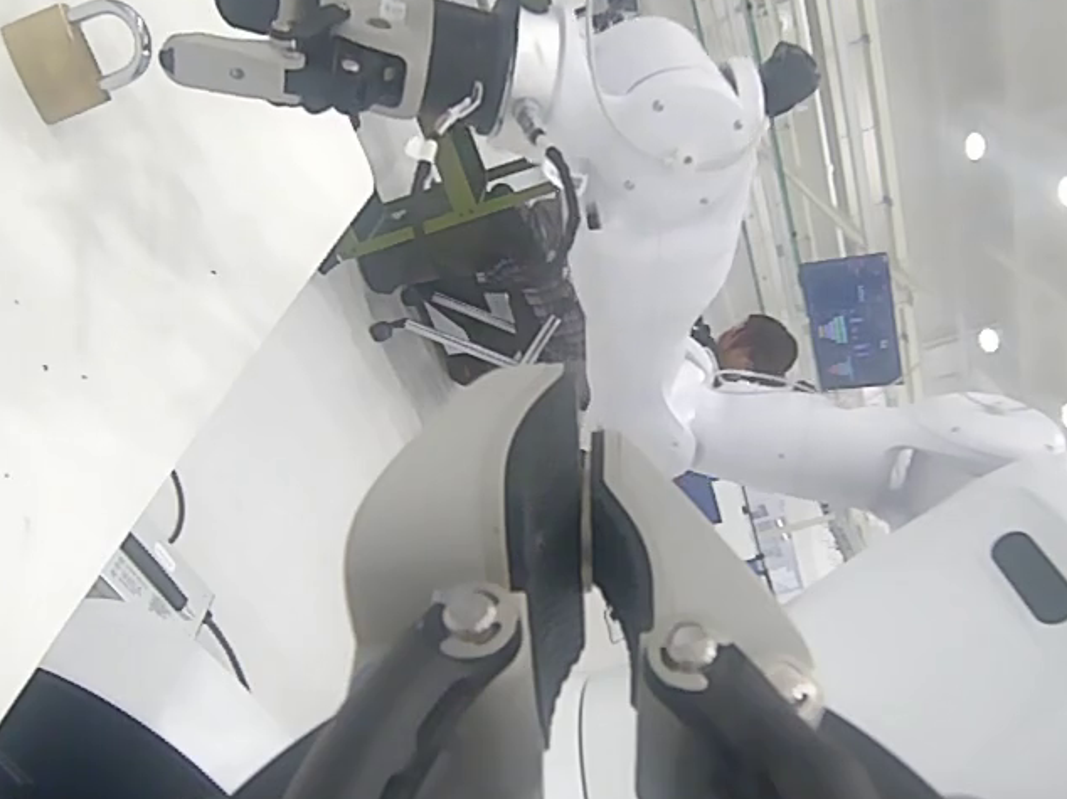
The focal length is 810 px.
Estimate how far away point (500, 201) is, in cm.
202.1
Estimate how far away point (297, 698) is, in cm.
150.5
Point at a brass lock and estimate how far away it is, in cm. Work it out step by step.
Location: (49, 46)
Edge pixels: (62, 4), (104, 101)
Size in the image = sqrt((104 - 62)**2 + (101 - 4)**2) = 106 px
Actual size ~ 4.4 cm
Distance = focal length * actual size / size in the image = 810 * 4.4 / 106 = 33.6 cm
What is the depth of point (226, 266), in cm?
49.3
